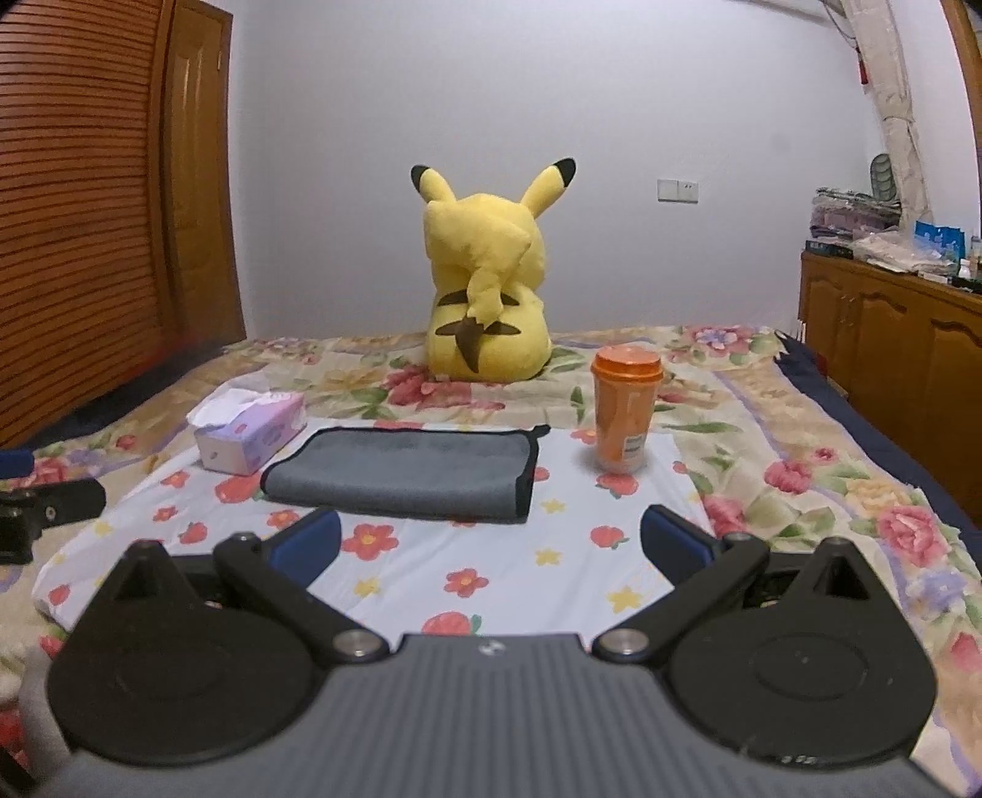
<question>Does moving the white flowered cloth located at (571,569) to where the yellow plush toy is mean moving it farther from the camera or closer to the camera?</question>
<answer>farther</answer>
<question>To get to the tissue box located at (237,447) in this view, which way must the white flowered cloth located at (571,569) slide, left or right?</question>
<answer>left</answer>
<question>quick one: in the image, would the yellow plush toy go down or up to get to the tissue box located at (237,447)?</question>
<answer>down</answer>
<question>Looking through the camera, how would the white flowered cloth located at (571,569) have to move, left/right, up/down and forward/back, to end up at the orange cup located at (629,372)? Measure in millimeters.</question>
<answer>76 right; 174 up; 96 forward</answer>
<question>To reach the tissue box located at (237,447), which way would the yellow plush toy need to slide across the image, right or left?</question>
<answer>left</answer>
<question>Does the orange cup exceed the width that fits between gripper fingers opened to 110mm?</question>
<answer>no</answer>
